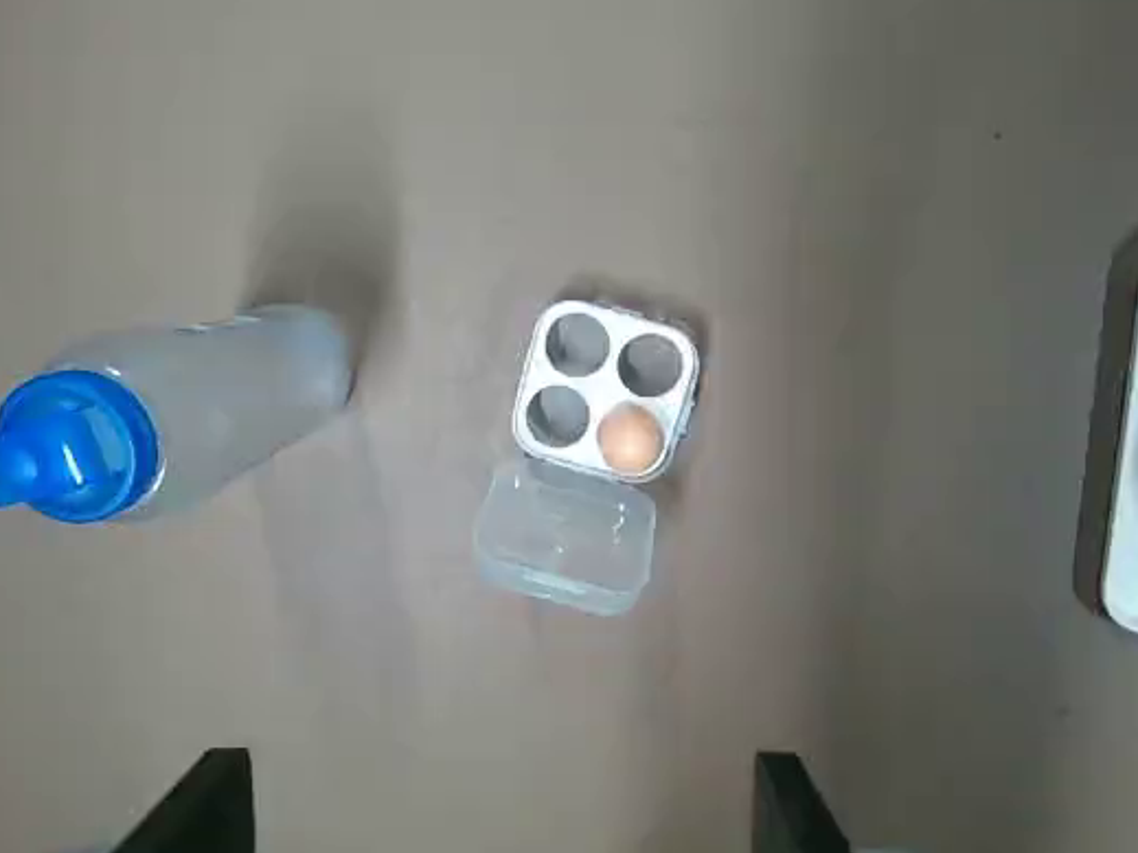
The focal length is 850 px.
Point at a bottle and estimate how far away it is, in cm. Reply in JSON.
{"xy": [139, 422], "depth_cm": 34.7}
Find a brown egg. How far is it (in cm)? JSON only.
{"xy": [630, 433], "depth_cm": 51.7}
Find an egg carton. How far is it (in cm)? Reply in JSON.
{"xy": [597, 356], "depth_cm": 53.7}
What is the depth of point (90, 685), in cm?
64.8
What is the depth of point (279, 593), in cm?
61.7
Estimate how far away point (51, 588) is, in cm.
62.9
